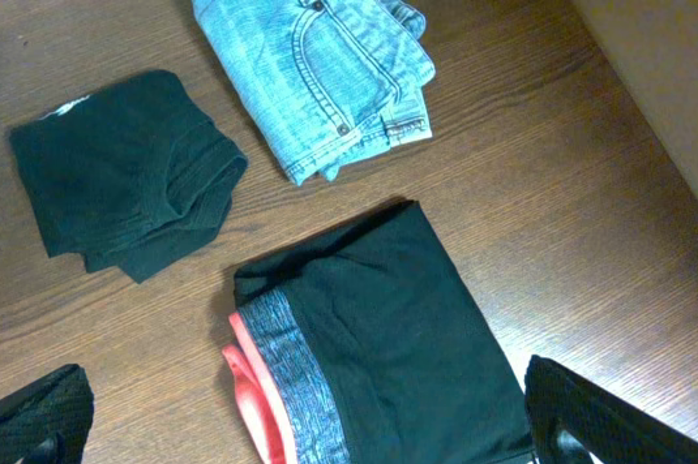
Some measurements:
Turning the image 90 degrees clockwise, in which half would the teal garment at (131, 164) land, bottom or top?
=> Top
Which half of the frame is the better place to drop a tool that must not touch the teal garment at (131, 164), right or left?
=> Right
